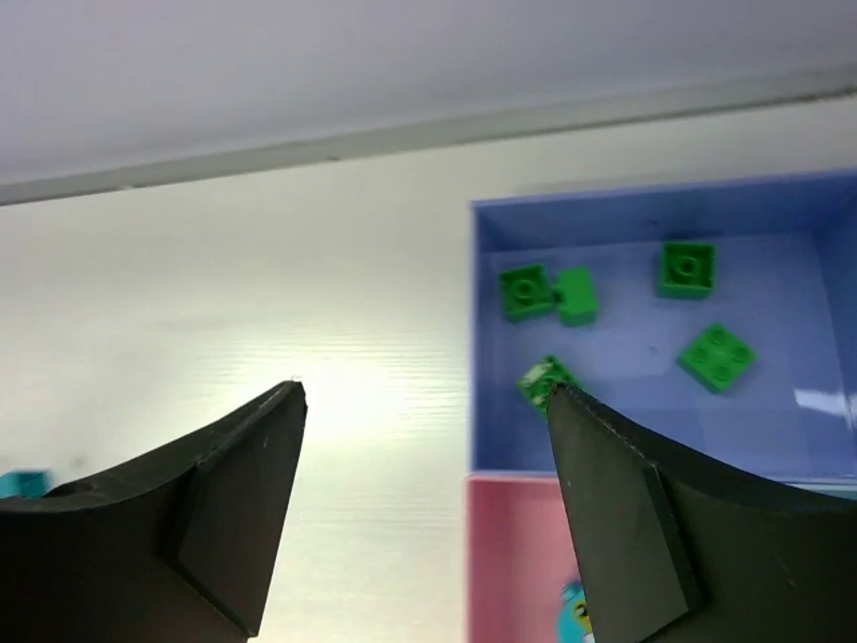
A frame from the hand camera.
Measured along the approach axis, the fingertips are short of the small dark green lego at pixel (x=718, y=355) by 113 millimeters.
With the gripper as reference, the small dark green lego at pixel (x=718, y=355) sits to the right.
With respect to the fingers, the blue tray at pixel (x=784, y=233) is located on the right.
